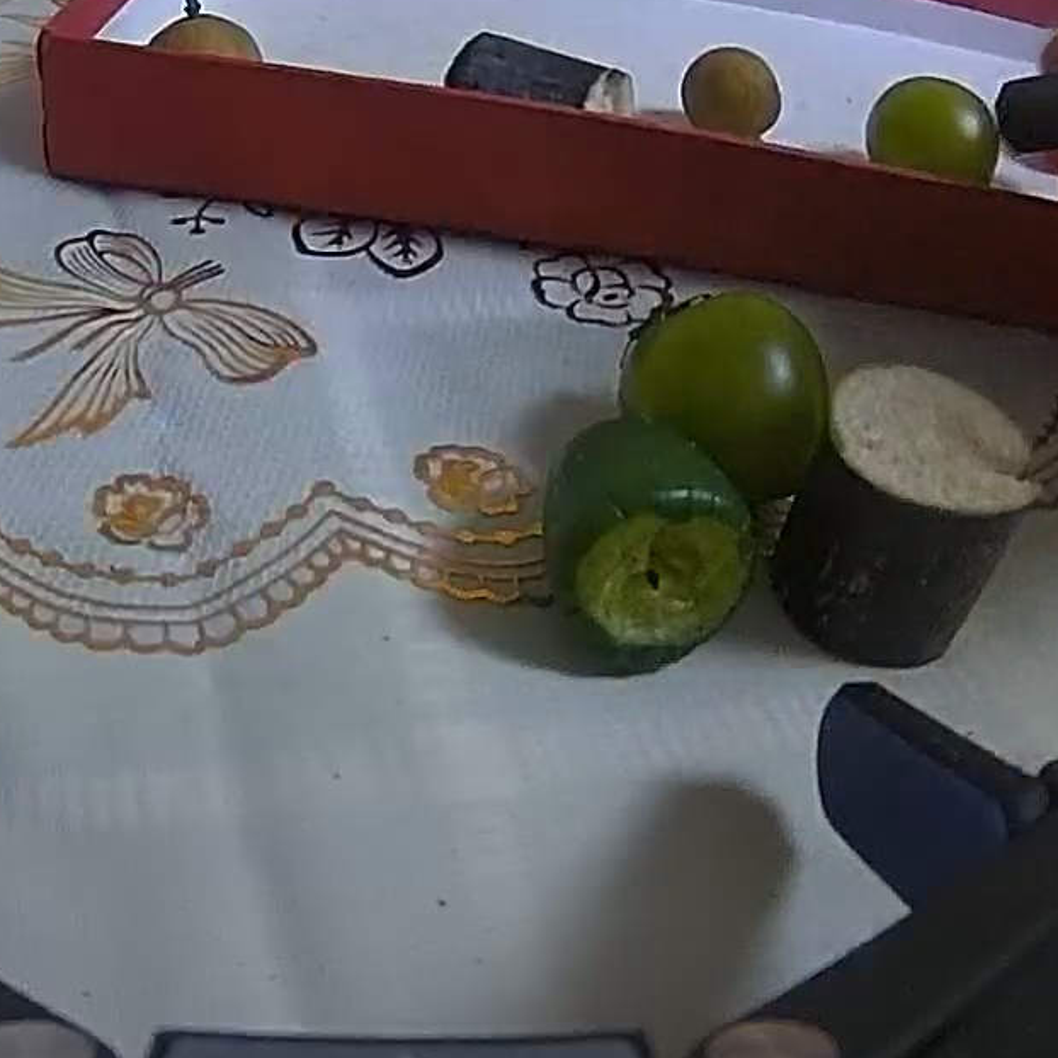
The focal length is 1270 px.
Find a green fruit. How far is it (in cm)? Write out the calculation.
Location: (650, 540)
Edges: (573, 440), (710, 633)
Size in pixels = √((710 - 573)² + (633 - 440)²) = 237 px
True size ≈ 3.3 cm
Distance = focal length × true size / size in pixels = 1270 × 3.3 / 237 = 17.7 cm
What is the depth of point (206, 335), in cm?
22.8
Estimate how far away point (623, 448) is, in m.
0.174
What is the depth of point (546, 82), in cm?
25.6
